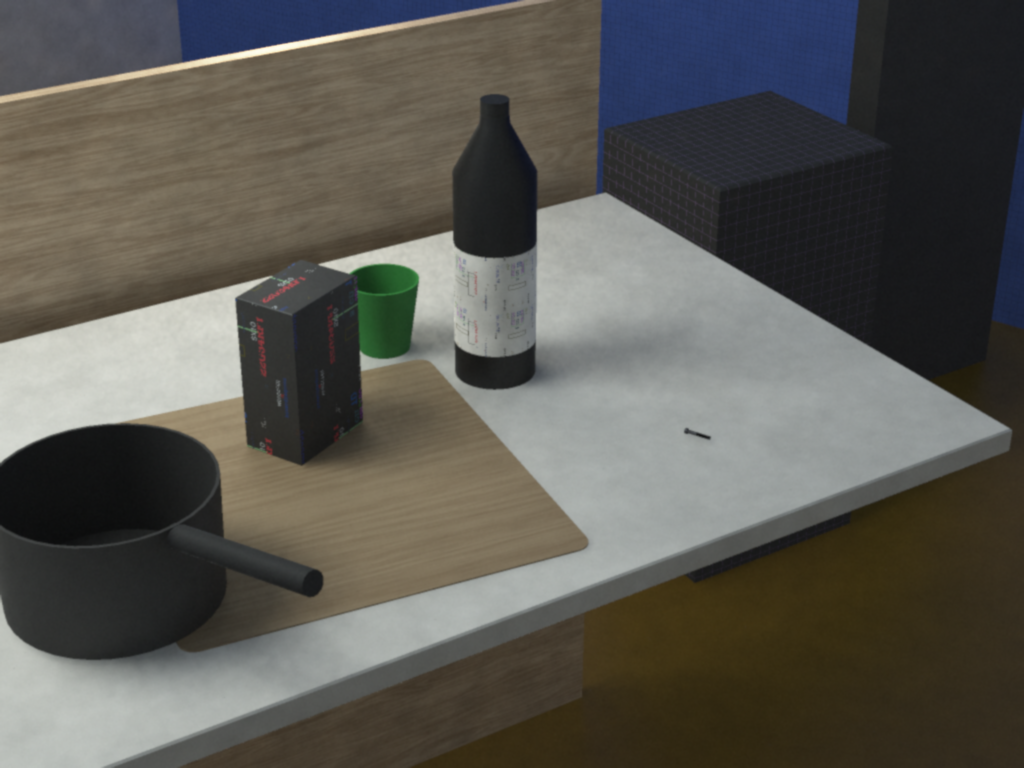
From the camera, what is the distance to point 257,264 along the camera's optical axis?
2.169 meters

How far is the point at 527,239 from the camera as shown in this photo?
1828 millimetres

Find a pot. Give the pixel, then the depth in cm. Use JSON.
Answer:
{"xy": [115, 506], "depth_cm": 163.6}

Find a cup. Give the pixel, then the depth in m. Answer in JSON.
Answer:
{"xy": [386, 309], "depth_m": 1.916}

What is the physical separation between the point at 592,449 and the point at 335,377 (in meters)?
0.268

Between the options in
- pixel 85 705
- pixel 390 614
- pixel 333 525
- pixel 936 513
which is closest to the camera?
pixel 85 705

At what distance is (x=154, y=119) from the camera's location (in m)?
2.015

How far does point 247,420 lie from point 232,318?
0.299m

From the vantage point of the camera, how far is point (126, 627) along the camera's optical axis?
1473 millimetres

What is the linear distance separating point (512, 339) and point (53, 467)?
0.513 m

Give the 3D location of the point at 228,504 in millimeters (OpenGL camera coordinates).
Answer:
(-271, -115, -1694)

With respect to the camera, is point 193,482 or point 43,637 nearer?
point 43,637

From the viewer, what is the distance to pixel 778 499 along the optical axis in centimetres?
170.8

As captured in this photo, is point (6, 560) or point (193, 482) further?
point (193, 482)

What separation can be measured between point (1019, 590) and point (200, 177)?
1721 mm

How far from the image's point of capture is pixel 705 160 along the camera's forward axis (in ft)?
9.339

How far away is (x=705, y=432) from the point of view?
1.819 meters

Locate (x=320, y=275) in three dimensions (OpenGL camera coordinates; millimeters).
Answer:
(-189, 107, -1748)

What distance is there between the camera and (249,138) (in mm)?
2091
